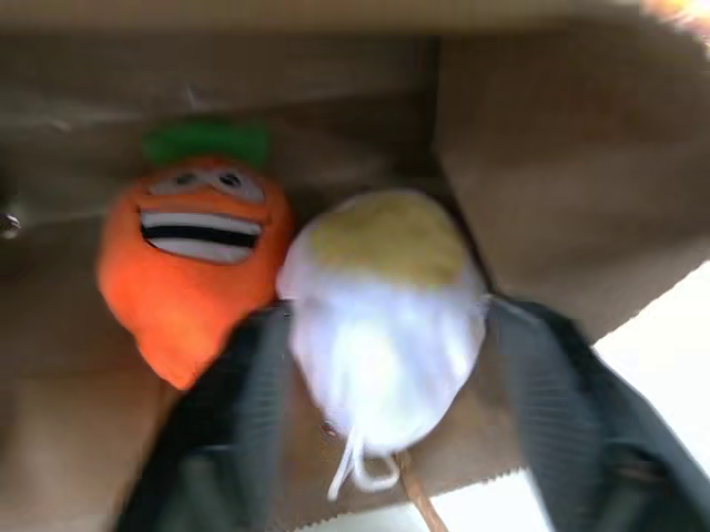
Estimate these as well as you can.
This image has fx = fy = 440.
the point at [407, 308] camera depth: 120 mm
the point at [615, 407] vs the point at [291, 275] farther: the point at [291, 275]
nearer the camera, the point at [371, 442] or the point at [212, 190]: the point at [371, 442]
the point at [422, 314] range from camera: 120 mm
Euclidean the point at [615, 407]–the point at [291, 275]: 93 mm
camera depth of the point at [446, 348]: 117 mm
